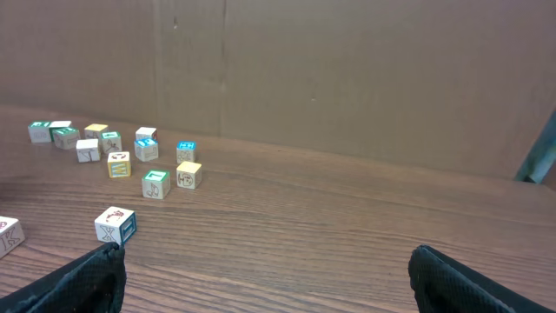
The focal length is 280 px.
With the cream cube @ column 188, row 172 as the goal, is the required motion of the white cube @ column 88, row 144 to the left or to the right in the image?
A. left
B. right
B
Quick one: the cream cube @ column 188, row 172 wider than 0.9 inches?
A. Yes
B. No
A
